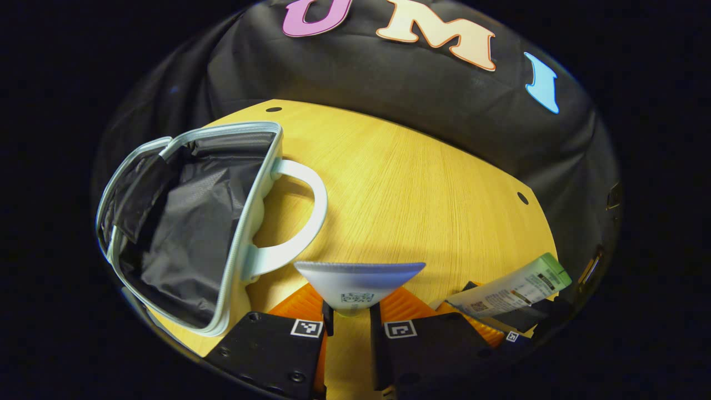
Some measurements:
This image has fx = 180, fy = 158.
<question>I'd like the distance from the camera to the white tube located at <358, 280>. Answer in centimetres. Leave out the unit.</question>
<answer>6.5</answer>
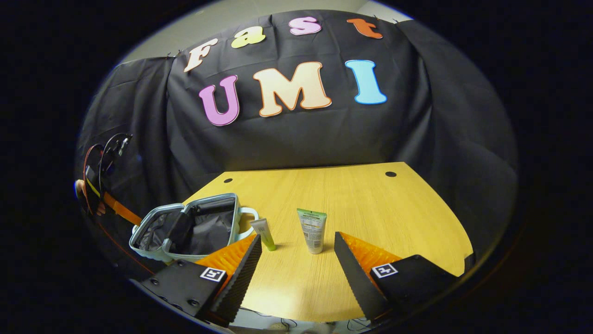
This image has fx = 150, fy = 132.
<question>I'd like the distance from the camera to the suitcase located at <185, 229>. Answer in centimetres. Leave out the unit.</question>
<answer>35.7</answer>
